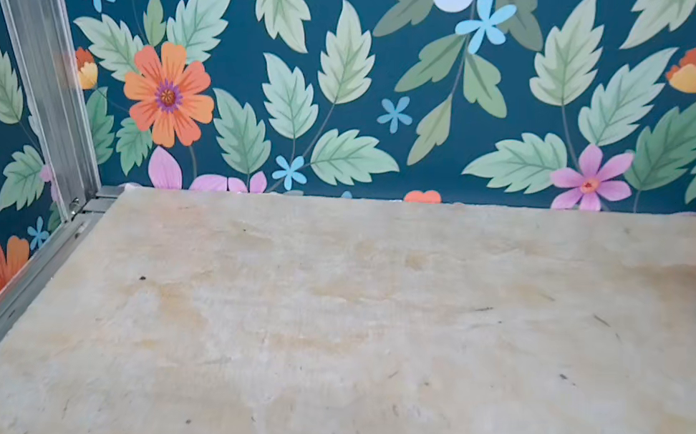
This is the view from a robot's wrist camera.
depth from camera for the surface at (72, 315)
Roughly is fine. Roughly 290 millimeters.
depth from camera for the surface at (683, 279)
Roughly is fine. Roughly 380 millimeters.
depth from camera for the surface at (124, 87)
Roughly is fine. Roughly 432 millimeters.
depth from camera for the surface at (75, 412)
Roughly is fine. Roughly 221 millimeters.
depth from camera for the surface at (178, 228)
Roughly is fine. Roughly 394 millimeters.
